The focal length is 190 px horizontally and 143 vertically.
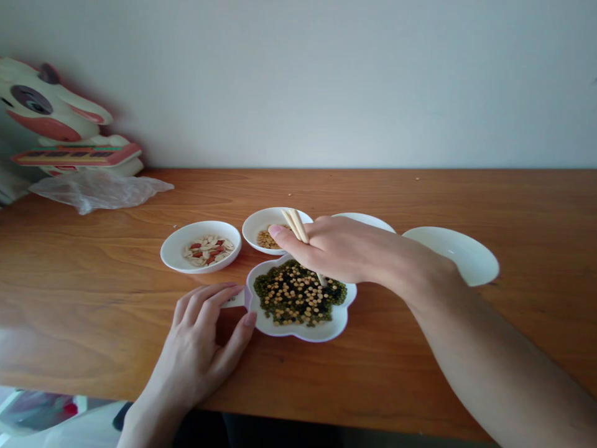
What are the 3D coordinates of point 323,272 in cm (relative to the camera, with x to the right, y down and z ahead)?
(1.9, 5.2, 16.0)

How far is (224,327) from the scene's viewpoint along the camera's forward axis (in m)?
0.233

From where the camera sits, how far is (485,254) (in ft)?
0.909

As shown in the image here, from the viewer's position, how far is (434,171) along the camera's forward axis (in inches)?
21.73

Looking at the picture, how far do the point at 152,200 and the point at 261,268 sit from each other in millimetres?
377

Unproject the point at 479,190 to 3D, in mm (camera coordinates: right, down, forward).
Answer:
(414, -104, 484)

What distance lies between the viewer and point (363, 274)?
0.153 metres

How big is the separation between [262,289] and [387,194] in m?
0.386

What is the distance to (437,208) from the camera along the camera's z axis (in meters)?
0.432

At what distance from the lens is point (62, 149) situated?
44.9 centimetres

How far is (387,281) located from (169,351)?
9.24 inches

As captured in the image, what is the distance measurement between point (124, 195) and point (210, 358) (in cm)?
47.9

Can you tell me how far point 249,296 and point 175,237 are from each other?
0.169 metres

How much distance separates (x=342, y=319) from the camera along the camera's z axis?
23.3cm

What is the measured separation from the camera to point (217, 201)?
43.9 centimetres

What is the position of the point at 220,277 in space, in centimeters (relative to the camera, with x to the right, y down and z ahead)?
(-12.7, 11.3, 30.0)

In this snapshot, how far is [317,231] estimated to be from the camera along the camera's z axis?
17.5 centimetres
